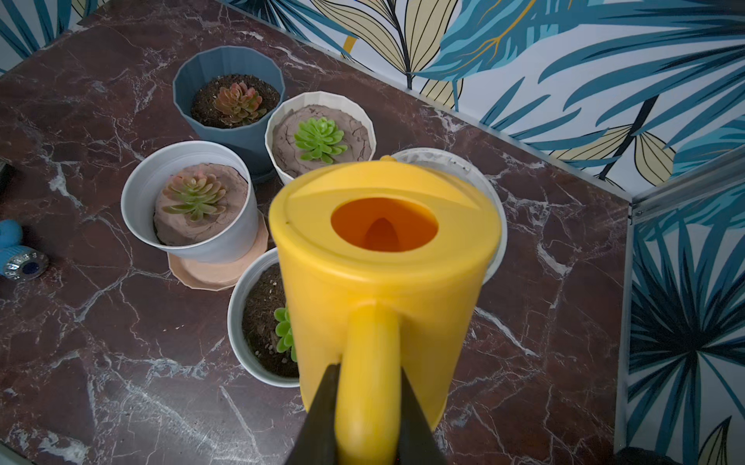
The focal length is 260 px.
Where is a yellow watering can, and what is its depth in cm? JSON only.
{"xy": [394, 289], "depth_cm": 7.5}
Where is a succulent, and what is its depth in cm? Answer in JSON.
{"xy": [236, 102], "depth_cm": 35.1}
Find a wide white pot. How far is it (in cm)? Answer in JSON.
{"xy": [226, 246], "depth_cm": 30.3}
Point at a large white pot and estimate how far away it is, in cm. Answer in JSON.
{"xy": [249, 278], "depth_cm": 27.9}
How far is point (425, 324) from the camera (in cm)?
8.5
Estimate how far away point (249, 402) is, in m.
0.331
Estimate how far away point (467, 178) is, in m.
0.322
